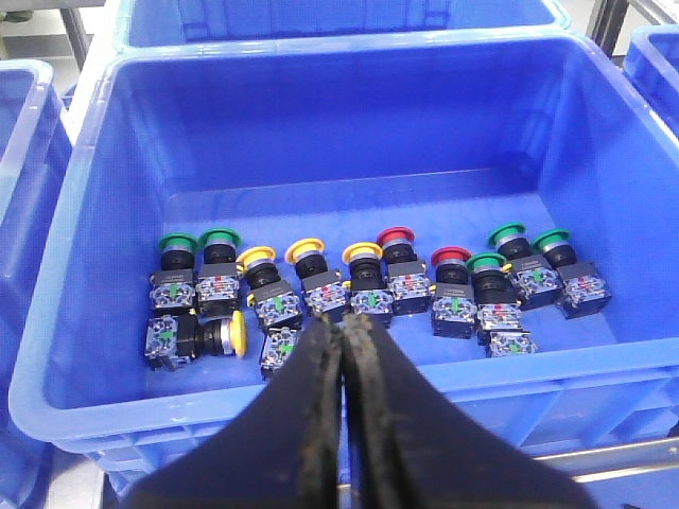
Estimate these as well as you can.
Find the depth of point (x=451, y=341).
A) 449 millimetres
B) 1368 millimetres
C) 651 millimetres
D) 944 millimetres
A
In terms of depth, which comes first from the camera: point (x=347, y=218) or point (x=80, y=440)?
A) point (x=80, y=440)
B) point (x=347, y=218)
A
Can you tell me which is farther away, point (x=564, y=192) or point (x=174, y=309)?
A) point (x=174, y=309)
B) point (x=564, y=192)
B
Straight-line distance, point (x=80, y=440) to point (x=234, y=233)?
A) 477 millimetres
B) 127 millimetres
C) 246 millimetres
C
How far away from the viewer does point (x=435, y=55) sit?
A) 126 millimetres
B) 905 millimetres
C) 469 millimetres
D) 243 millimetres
C
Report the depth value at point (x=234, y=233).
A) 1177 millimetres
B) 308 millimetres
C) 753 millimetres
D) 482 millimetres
D
